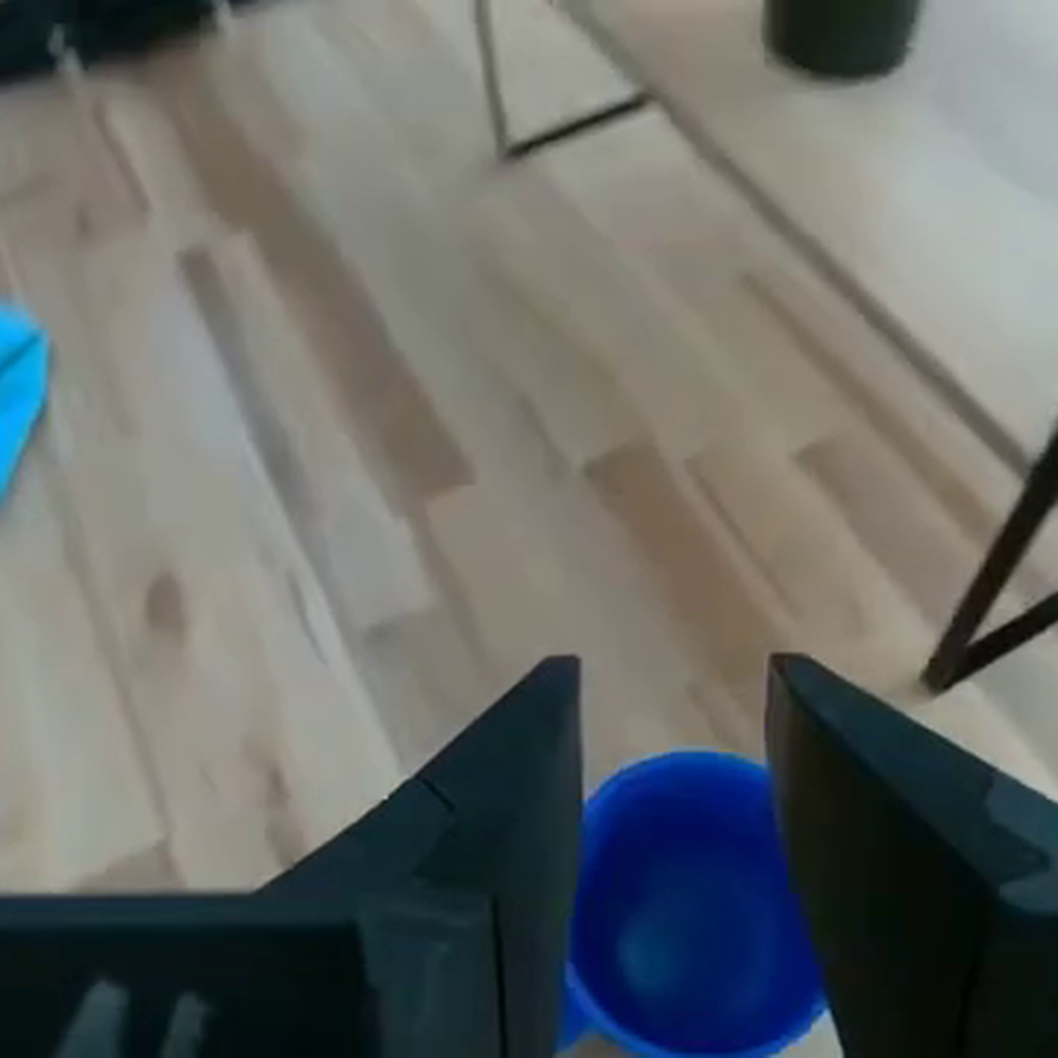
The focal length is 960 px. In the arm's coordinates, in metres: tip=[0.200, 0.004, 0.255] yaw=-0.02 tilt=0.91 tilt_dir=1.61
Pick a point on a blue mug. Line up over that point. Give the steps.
Blue mug: at (671, 918)
Where the gripper would land: (679, 986)
Gap right in the picture ≈ -0.002 m
Gap up in the picture ≈ 0.023 m
Picture right, in the arm's axes = (cos(yaw), sin(yaw)) = (cos(-0.02), sin(-0.02)) = (1.000, -0.020)
Picture up, in the arm's axes = (-sin(yaw), cos(yaw)) = (0.020, 1.000)
Move = gap right × picture right + gap up × picture up = -0.002 × (1.000, -0.020) + 0.023 × (0.020, 1.000) = (-0.002, 0.023) m
New position = tip + move = (0.200, 0.004) + (-0.002, 0.023) = (0.198, 0.027) m
Distance to move = √((-0.002)² + 0.023²) = 0.023 m
Lined up to begin with (within 0.02 m)? 0.023 ≥ 0.02, so no
